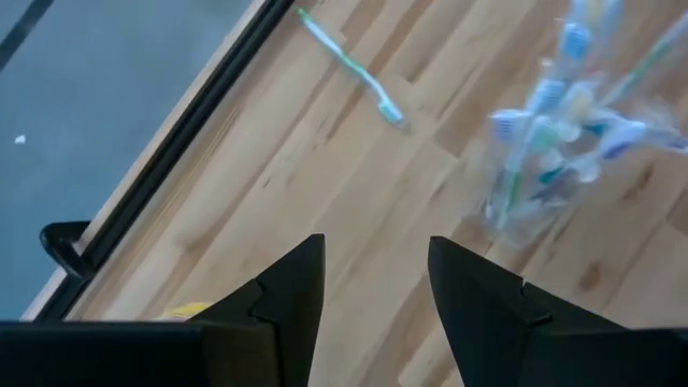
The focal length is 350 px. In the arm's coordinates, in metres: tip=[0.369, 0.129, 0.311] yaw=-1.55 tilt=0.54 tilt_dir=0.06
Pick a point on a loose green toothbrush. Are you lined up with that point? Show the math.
Loose green toothbrush: at (355, 66)
Where the gripper would land: (363, 262)
Error right in the picture ≈ -0.006 m
Error up in the picture ≈ 0.227 m
Picture right, in the arm's axes = (cos(yaw), sin(yaw)) = (cos(-1.55), sin(-1.55)) = (0.021, -1.000)
Picture up, in the arm's axes = (-sin(yaw), cos(yaw)) = (1.000, 0.021)
Move = error right × picture right + error up × picture up = -0.006 × (0.021, -1.000) + 0.227 × (1.000, 0.021) = (0.227, 0.011) m
Goal = tip + move = (0.369, 0.129) + (0.227, 0.011) = (0.596, 0.140) m
Distance to move = √(0.227² + 0.011²) = 0.227 m
Lined up (within 0.02 m)? 0.227 ≥ 0.02, so no
